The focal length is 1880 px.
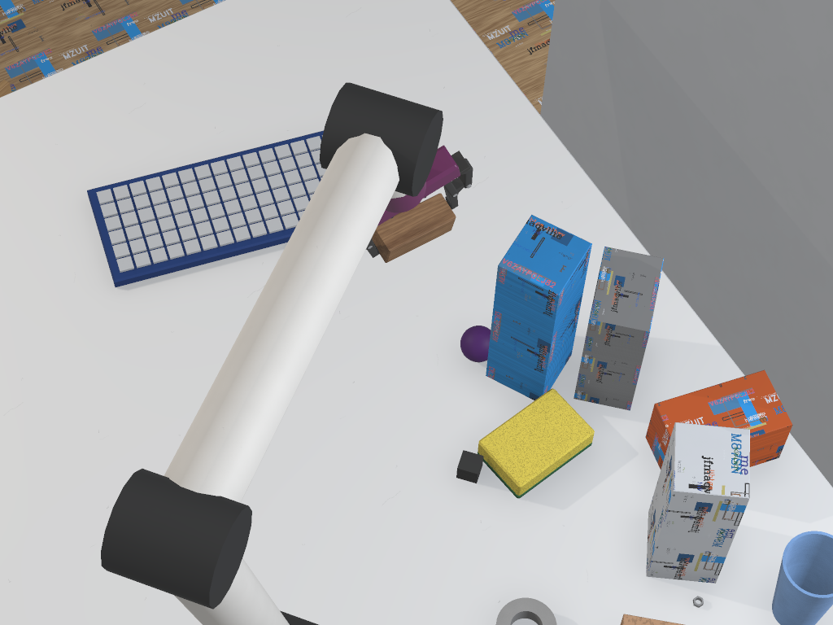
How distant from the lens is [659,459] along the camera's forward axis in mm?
1965

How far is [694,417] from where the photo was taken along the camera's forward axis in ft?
6.295

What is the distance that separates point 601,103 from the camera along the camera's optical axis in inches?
107.40

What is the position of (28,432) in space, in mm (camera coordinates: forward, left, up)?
(1978, 410, -126)

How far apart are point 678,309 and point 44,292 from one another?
2.296ft

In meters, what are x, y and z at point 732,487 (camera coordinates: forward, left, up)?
(1.741, -0.293, -0.163)

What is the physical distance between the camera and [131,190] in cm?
212.2

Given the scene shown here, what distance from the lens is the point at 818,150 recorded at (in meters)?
2.250

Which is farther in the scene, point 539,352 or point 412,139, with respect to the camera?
point 539,352

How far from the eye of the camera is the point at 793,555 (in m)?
1.839

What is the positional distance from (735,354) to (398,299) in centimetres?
79.4

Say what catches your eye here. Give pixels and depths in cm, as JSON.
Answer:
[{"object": "ball", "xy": [476, 343], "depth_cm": 200.4}, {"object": "sponge", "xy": [535, 443], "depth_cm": 195.1}]

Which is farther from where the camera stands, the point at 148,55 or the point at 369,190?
the point at 148,55

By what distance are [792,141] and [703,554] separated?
0.656 m

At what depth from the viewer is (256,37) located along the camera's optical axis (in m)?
2.263

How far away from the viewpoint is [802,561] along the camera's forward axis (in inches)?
73.16

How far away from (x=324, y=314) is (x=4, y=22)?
2181 millimetres

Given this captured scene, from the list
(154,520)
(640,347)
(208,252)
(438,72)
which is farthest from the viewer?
(438,72)
